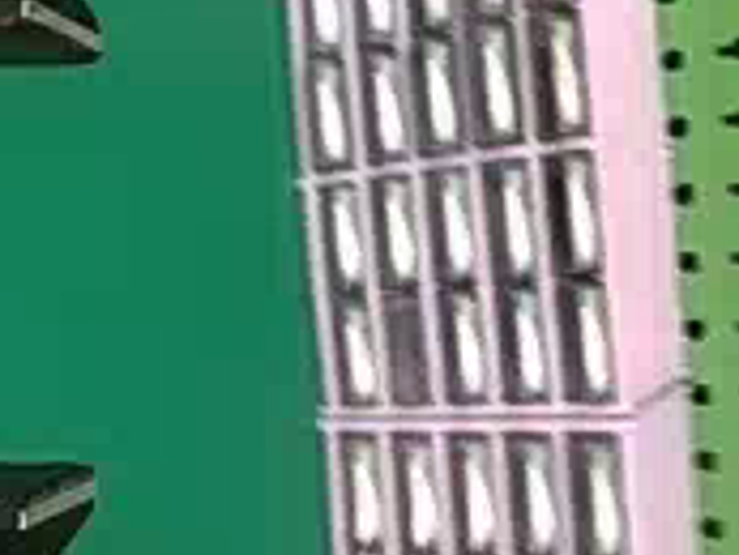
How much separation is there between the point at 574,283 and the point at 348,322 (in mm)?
165

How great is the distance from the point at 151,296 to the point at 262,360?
97 mm

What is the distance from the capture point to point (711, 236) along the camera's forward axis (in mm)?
651

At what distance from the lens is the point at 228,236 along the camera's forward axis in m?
0.596

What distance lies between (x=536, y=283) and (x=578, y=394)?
7.3 cm

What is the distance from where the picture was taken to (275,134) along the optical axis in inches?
25.20

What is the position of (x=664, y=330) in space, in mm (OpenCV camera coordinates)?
(204, 37, 620)

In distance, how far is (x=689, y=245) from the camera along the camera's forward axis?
66.0 cm

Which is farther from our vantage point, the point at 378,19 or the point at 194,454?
the point at 378,19

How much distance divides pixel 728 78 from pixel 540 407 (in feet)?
0.926

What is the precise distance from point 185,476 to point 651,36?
1.423 ft

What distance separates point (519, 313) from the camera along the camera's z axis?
22.50 inches

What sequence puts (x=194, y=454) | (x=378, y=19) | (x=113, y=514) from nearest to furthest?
(x=113, y=514)
(x=194, y=454)
(x=378, y=19)

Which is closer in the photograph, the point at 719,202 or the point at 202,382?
the point at 202,382

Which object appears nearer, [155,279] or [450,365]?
[155,279]

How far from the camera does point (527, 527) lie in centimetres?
57.6

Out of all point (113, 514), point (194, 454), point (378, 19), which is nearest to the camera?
point (113, 514)

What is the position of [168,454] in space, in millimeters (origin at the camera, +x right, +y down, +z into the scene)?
(-112, 101, 547)

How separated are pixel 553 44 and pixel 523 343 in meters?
0.184

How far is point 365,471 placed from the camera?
635 millimetres

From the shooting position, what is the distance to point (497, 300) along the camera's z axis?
578 mm

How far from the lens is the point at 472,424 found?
23.26 inches

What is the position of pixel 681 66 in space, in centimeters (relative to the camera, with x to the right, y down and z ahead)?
(23.2, -15.8, 66.1)
